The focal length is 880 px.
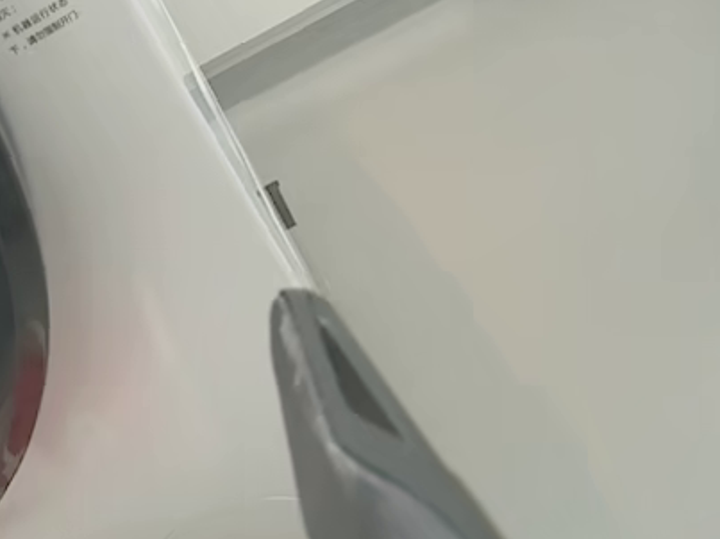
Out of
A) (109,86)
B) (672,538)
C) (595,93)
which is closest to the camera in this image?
(109,86)

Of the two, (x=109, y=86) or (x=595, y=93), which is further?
(x=595, y=93)

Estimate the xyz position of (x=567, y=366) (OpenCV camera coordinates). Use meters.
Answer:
(0.148, 0.073, 0.711)

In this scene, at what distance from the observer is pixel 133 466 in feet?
1.562

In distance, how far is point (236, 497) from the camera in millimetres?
522

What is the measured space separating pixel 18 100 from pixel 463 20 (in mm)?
849

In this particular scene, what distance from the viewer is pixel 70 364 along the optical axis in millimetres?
421

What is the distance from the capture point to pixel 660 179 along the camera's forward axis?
0.822 meters

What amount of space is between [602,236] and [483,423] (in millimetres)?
200

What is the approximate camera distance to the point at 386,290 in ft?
2.745

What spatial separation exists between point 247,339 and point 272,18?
2.233ft

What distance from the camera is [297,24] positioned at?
1.069m

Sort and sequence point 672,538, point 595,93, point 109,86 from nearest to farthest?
point 109,86
point 672,538
point 595,93

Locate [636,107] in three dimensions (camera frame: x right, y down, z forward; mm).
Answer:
(243, -148, 896)

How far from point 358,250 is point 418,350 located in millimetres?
153

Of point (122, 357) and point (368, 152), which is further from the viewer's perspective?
point (368, 152)

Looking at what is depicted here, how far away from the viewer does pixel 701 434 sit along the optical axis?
640 mm

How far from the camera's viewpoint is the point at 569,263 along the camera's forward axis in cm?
78.7

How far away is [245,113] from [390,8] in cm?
21.7

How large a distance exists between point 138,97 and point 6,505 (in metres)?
0.251

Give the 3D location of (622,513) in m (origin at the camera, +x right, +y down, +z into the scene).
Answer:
(0.163, 0.157, 0.617)

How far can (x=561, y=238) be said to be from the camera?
0.811 meters

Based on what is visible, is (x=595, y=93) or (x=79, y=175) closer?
(x=79, y=175)
